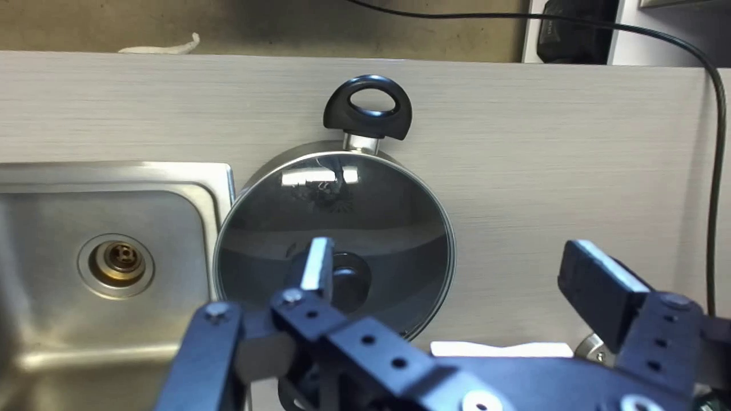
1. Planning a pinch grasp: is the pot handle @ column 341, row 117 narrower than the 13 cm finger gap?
Yes
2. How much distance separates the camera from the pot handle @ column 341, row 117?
39.3 cm
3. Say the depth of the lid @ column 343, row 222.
44.1 cm
